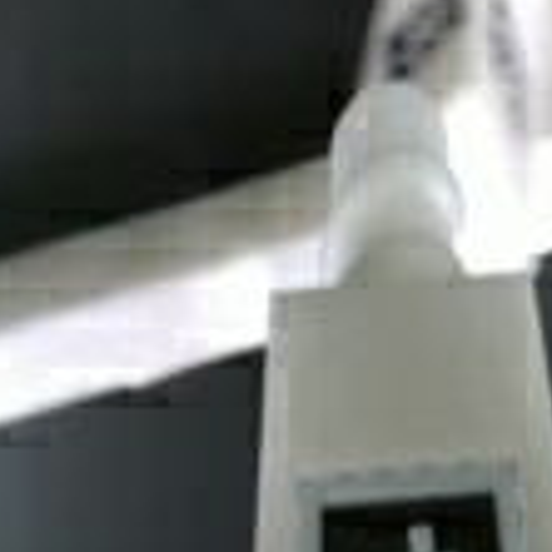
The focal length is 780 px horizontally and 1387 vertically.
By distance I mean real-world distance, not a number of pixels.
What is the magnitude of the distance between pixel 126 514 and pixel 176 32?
4.84 inches

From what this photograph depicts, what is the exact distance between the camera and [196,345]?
0.28 m

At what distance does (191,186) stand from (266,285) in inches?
1.60

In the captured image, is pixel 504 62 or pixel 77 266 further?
pixel 77 266

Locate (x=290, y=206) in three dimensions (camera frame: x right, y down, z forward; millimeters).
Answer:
(5, -13, 269)

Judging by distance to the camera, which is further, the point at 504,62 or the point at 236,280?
the point at 236,280

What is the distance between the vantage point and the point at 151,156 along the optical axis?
28.9cm

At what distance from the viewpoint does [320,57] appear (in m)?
0.28

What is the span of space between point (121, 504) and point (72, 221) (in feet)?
0.25

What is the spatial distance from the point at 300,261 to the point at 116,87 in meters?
0.07

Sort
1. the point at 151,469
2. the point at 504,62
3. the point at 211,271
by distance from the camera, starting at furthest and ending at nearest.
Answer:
the point at 151,469
the point at 211,271
the point at 504,62

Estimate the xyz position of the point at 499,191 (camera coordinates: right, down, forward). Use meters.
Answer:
(0.054, -0.012, 0.185)

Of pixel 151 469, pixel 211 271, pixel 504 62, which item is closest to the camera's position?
pixel 504 62

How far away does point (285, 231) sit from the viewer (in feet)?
0.87

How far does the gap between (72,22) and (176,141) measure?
0.130 ft

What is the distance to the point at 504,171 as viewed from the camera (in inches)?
7.22

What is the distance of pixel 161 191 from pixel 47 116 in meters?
0.04

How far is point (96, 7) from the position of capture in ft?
0.90

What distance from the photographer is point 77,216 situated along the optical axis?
0.30 m

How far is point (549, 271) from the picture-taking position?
0.970 ft

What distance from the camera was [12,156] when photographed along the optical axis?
29.1cm

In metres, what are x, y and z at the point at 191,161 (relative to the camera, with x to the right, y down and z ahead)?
(-0.030, -0.023, 0.288)

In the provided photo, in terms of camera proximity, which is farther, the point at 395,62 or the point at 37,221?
the point at 37,221
